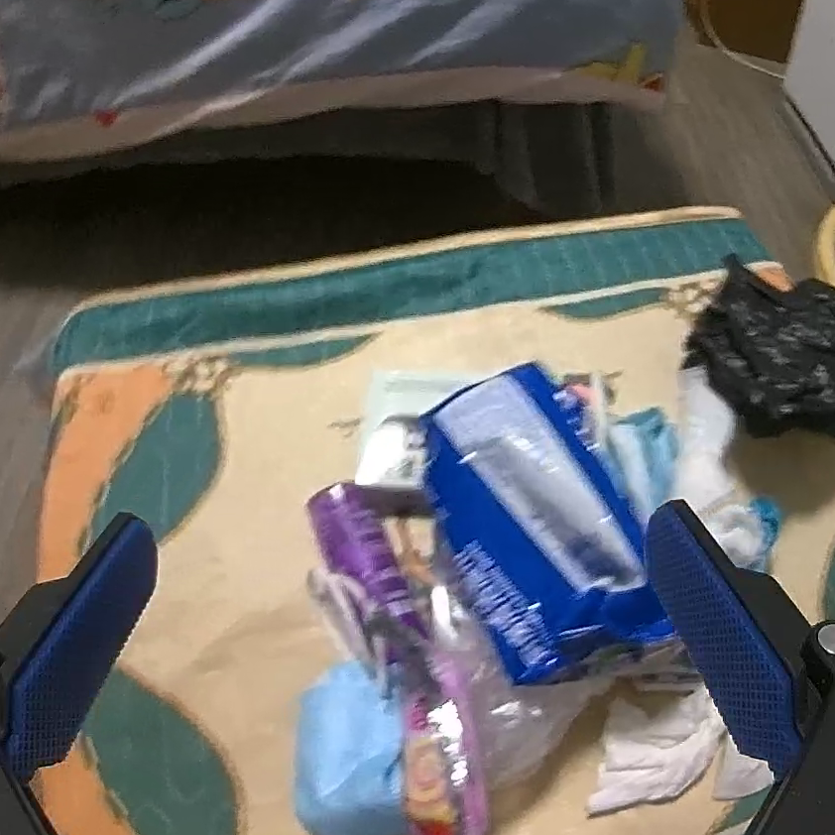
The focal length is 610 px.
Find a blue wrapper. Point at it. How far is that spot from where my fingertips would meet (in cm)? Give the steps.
Where the fingertips would meet: at (402, 504), depth ~ 13.1 cm
Blue wrapper: at (542, 537), depth ~ 22.8 cm
Forward = object depth - fingertip depth = 22.8 - 13.1 = 9.7 cm
Right of the fingertips ~ 5.5 cm
Down from the fingertips ~ 4.1 cm
Distance = sqrt(forward**2 + right**2 + down**2) = sqrt(9.7**2 + 5.5**2 + 4.1**2) = 11.9 cm
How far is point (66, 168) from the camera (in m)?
0.701
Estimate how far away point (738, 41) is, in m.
1.195
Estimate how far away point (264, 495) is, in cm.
30.8
